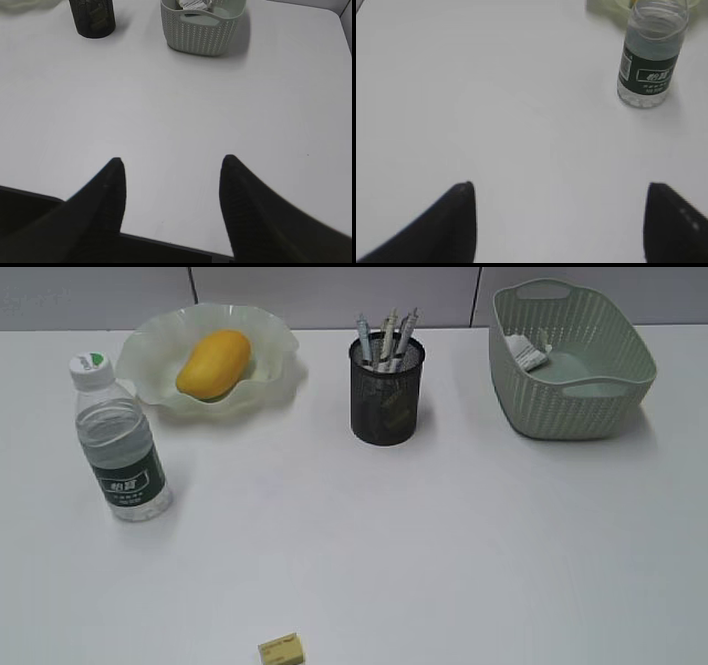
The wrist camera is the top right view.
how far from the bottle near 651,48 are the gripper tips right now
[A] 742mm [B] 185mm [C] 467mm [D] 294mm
[D] 294mm
